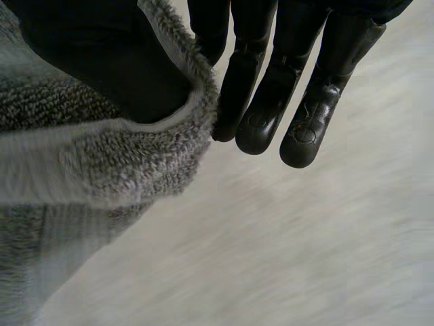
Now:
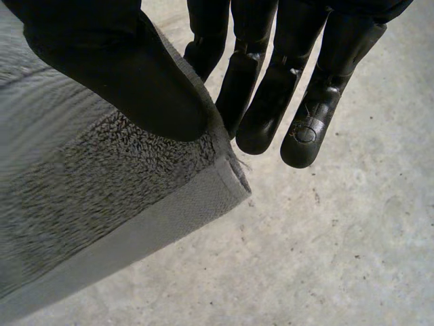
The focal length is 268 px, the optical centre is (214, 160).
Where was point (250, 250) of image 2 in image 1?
[315, 307]
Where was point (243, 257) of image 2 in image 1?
[307, 312]
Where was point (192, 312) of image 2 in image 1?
out of view
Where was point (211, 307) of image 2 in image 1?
out of view
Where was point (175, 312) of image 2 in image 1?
out of view
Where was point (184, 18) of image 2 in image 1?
hidden
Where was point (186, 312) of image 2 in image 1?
out of view
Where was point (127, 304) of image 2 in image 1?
out of view
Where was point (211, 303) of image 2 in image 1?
out of view
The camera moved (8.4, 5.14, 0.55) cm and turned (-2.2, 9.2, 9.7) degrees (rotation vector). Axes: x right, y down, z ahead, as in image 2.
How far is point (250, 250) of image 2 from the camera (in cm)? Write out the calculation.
Same point in image 1: (315, 307)
Lens distortion: small
With the camera's turn undone = (315, 307) rotated by (2.2, -9.2, -9.7) degrees = (288, 273)
Disparity in x = 288 - 250 = 38 px
Pixels from centre = 288 - 214 = 74 px
Depth = (focal length · move right - pixels from centre · move ahead) / disparity = (268 · 8.4 - 74 · 0.55) / 38 = (2251.2 - 40.7) / 38 = 2210.5 / 38 = 58.2 cm
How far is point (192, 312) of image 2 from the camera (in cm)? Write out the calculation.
Same point in image 1: out of view, so can't triangulate
Depth ≈ 51.8 cm
